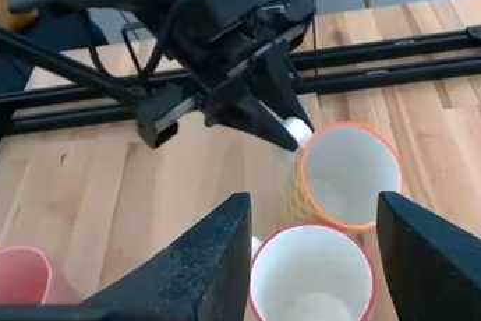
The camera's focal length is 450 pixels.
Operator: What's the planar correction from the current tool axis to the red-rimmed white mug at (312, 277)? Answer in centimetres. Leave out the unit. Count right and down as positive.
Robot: [1.9, 17.7]
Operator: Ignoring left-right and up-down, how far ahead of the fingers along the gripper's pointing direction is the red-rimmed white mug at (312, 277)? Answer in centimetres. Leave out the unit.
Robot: 19.6
